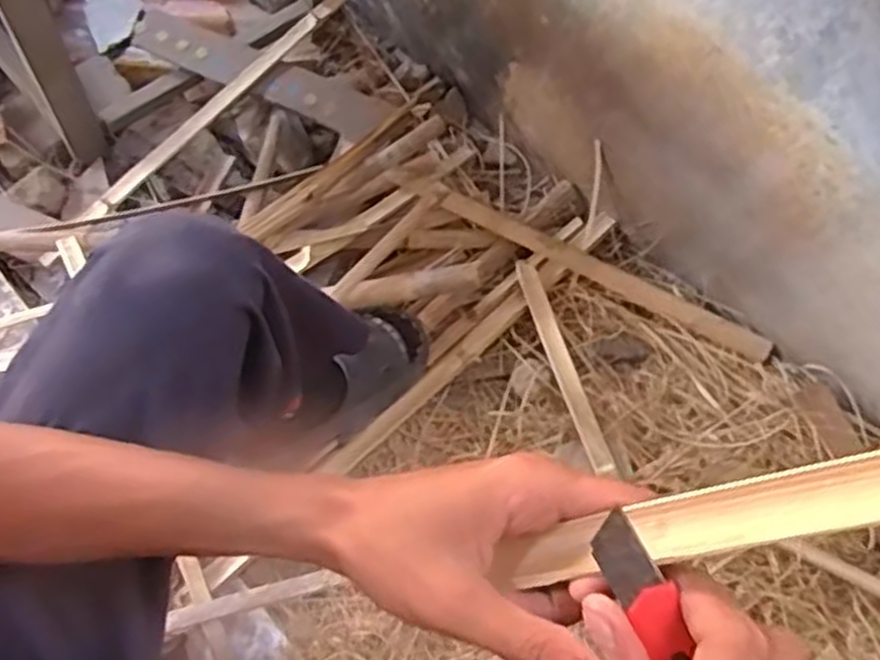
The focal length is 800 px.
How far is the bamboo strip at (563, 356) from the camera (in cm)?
100.3
